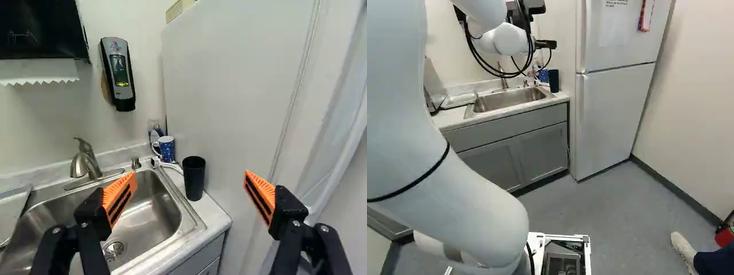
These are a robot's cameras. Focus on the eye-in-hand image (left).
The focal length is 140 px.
Q: Using depth, how far is the soap dispenser located at x=118, y=75 from the tall black cup located at x=194, y=177?
1: 52.9 centimeters
2: 31.9 centimeters
3: 19.2 centimeters
4: 87.6 centimeters
A: 1
Q: Estimate depth: the paper towel holder located at x=40, y=28.
1: 24.0 centimeters
2: 47.7 centimeters
3: 17.0 centimeters
4: 33.9 centimeters
A: 4
Q: In the real world, how wide is the soap dispenser located at x=118, y=75?
1: 6.4 centimeters
2: 9.9 centimeters
A: 2
